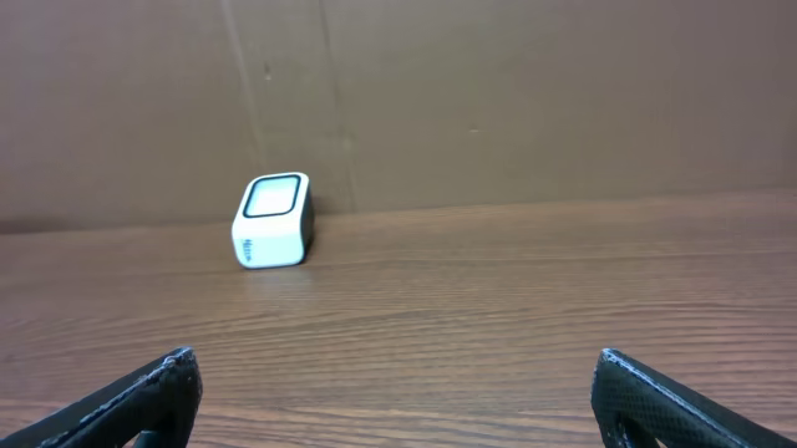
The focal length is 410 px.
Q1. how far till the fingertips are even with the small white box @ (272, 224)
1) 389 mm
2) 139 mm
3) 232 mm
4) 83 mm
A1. 1)

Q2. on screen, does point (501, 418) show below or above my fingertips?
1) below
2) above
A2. 1)

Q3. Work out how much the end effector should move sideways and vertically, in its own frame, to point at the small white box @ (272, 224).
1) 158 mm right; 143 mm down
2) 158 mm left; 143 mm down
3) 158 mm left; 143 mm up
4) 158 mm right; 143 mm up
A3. 2)

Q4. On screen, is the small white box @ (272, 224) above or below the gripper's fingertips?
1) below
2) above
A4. 2)

